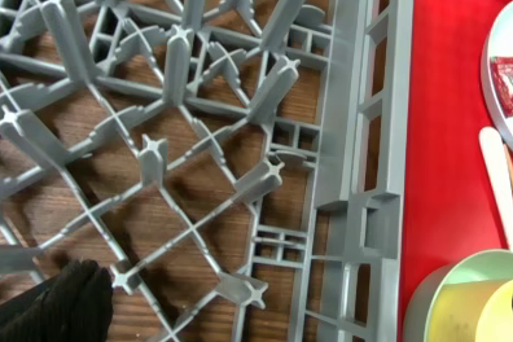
[request] You're trying to reach the rack at column 158, row 95. Move left or right?
[reply] left
[request] What's the camera depth reading for the rack at column 158, row 95?
[reply] about 25.7 centimeters
